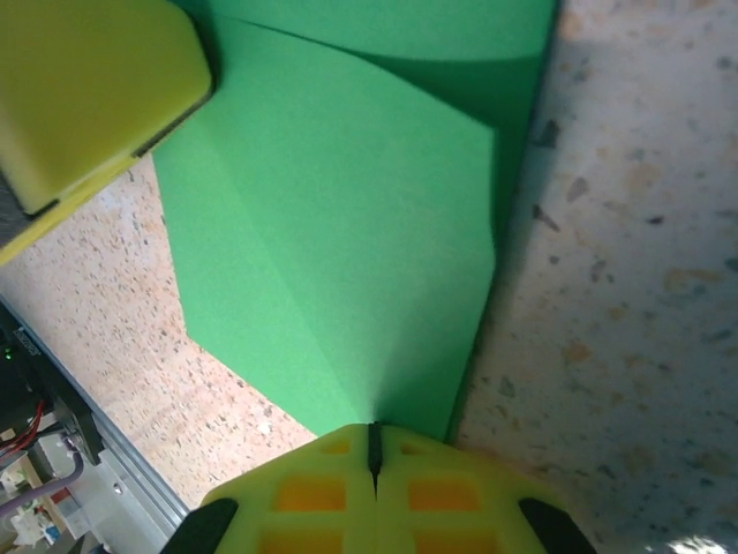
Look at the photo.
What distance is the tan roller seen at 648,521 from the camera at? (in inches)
I can't spot any tan roller.
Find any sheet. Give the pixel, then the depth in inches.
346,231, 3.1 in
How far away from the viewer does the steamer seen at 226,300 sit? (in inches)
No steamer in view, so I can't say.
